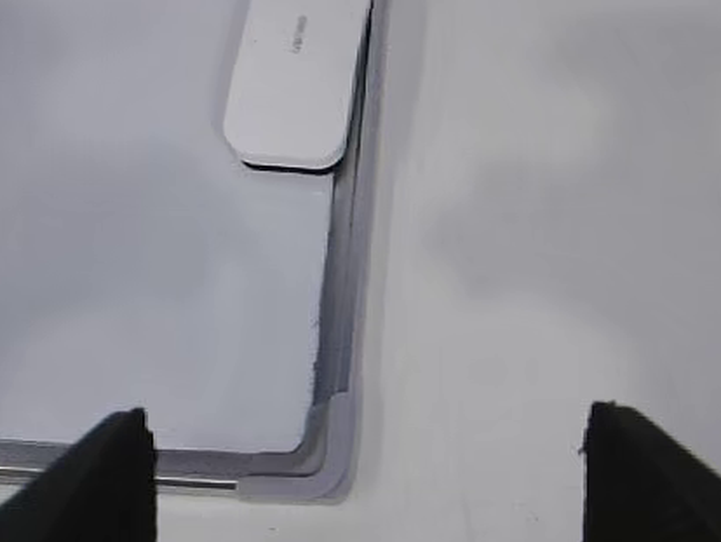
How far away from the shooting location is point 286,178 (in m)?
0.434

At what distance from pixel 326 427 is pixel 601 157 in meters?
0.200

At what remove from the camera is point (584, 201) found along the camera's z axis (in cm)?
42.9

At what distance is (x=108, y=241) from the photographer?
0.426 m

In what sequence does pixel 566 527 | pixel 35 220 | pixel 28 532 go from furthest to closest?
pixel 35 220
pixel 566 527
pixel 28 532

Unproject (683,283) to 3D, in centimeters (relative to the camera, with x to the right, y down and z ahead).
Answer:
(15.4, 0.6, 40.7)

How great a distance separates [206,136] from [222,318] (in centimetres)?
10.4

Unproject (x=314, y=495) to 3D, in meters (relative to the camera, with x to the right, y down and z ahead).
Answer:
(-0.019, 0.093, 0.354)

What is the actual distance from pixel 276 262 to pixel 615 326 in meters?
0.164

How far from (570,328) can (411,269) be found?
3.18 inches

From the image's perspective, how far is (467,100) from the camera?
45.8cm

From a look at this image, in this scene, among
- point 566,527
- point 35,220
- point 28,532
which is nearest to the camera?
point 28,532

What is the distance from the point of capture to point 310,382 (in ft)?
1.266

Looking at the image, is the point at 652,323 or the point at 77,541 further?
the point at 652,323

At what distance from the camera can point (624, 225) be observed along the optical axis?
16.61 inches

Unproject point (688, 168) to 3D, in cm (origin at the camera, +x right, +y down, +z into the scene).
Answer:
(16.6, -5.2, 43.3)

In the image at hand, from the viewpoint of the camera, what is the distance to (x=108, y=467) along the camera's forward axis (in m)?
0.101

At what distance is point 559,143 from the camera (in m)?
0.444

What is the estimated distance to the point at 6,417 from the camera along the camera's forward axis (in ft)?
1.270

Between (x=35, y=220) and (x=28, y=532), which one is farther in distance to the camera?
(x=35, y=220)

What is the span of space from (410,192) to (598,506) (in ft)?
1.086

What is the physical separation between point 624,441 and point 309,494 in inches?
10.47

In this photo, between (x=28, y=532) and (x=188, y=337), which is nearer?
(x=28, y=532)
